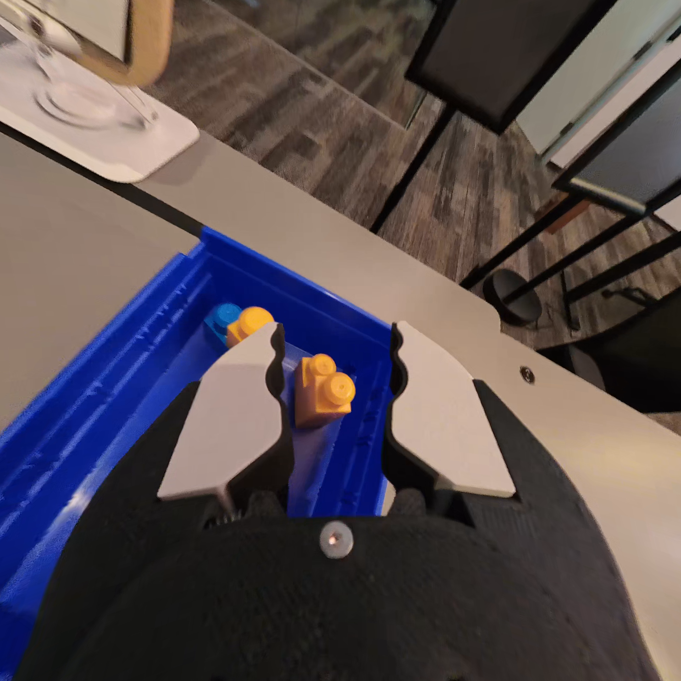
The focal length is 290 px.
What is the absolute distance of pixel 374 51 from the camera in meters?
2.732

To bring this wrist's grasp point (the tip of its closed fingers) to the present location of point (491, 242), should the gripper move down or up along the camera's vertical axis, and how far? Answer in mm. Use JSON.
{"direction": "up", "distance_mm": 687}

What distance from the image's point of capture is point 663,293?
2.761 m

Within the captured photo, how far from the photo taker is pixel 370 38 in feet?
9.338

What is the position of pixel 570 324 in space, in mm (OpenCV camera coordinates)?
(1509, -106, 1871)

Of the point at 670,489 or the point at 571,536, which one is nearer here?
the point at 571,536

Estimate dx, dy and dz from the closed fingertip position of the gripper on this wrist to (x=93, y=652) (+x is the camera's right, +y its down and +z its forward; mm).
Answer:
(-32, 49, -107)

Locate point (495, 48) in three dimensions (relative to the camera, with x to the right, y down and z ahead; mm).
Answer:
(276, -519, 508)

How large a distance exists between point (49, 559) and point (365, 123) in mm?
2586

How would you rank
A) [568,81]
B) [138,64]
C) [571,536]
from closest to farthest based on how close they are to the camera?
[571,536] < [138,64] < [568,81]

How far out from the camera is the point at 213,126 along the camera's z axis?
1488 millimetres

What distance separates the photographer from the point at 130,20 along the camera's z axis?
8.37 inches

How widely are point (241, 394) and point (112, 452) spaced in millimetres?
229

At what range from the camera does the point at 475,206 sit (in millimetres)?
2149

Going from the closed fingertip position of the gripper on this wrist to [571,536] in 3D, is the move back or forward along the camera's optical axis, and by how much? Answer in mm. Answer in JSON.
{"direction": "back", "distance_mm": 91}

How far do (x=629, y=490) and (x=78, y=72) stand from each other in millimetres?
1037

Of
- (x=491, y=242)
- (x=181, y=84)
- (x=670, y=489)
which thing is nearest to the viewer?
(x=670, y=489)

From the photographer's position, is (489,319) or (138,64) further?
(489,319)

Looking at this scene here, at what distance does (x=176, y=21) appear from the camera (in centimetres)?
176.8

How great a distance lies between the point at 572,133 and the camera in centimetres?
285.2

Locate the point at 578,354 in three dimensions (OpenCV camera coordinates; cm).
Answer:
(60.0, 3.6, 72.0)

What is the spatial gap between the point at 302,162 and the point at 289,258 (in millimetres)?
1539

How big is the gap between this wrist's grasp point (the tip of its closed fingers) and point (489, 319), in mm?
436

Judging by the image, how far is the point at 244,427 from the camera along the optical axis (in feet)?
0.250

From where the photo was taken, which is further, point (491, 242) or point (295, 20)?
point (295, 20)

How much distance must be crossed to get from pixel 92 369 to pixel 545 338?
6.901ft

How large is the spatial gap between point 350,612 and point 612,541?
2.017ft
